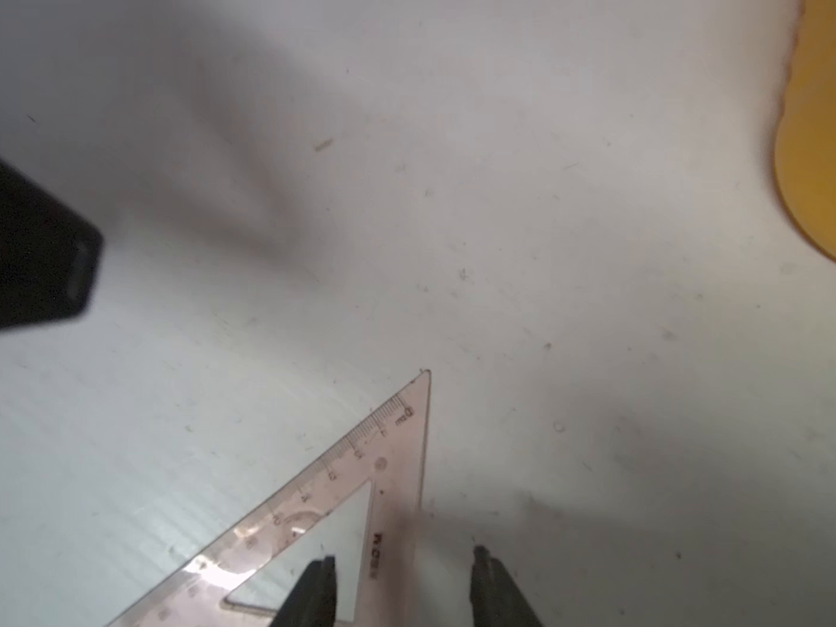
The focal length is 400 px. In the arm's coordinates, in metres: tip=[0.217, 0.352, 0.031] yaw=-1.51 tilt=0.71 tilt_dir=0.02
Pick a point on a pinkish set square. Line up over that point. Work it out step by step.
Pinkish set square: pixel (316, 490)
Where the gripper would land: (399, 556)
Gap right in the image ≈ -0.025 m
Gap up in the image ≈ 0.018 m
Image right, in the arm's axes = (cos(yaw), sin(yaw)) = (cos(-1.51), sin(-1.51)) = (0.061, -0.998)
Image up, in the arm's axes = (-sin(yaw), cos(yaw)) = (0.998, 0.061)
Move = gap right × image right + gap up × image up = -0.025 × (0.061, -0.998) + 0.018 × (0.998, 0.061) = (0.016, 0.026) m
Target = tip + move = (0.217, 0.352) + (0.016, 0.026) = (0.233, 0.378) m
Length of the move = √(0.016² + 0.026²) = 0.031 m
Lined up before the move (within 0.02 m)? 0.031 ≥ 0.02, so no
